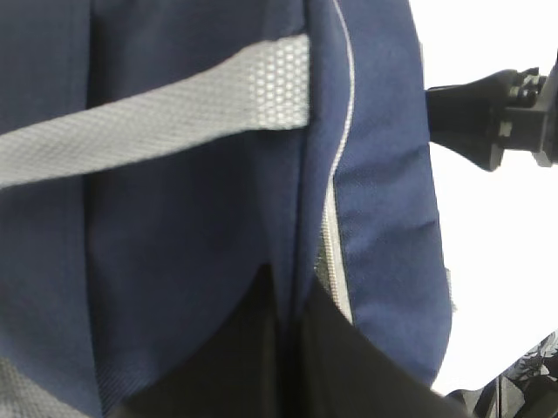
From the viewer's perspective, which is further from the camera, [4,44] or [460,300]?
[460,300]

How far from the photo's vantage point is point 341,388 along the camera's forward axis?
0.206ft

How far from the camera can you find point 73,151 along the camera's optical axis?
11.0cm

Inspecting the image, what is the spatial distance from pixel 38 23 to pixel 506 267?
1.607ft

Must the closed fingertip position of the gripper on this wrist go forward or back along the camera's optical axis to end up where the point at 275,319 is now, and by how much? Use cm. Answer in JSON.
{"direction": "back", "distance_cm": 3.1}

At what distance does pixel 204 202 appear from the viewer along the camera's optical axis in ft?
0.430

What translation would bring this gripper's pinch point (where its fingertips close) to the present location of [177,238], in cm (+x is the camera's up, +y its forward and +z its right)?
(1.8, 1.4, -3.4)

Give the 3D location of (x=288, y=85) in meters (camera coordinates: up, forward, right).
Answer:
(0.025, 0.100, 0.002)

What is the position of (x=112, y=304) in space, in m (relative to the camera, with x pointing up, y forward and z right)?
(-0.034, 0.135, -0.052)

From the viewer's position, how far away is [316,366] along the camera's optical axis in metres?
0.070

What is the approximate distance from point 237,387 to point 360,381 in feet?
0.061

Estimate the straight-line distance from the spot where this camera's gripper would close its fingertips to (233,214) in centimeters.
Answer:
3.2

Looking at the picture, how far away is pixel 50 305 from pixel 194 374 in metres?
0.088

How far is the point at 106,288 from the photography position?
134 millimetres

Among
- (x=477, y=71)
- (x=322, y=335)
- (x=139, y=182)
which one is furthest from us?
(x=477, y=71)

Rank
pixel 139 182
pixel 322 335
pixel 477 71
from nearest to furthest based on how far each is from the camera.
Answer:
pixel 322 335, pixel 139 182, pixel 477 71

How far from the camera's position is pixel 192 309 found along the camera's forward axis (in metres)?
0.137

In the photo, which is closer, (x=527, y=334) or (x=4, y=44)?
(x=4, y=44)

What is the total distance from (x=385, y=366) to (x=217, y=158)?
7.5cm

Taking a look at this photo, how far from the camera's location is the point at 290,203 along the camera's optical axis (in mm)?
103

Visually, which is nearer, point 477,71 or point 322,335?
point 322,335

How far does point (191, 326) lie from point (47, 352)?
0.147 ft

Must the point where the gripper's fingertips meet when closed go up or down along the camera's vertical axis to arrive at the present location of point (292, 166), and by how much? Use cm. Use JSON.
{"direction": "up", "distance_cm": 3.9}

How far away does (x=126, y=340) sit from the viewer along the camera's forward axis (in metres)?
0.138

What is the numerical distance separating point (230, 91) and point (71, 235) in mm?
69

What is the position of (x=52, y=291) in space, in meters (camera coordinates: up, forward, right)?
(-0.029, 0.132, -0.069)

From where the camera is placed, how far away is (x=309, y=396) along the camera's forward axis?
2.65 inches
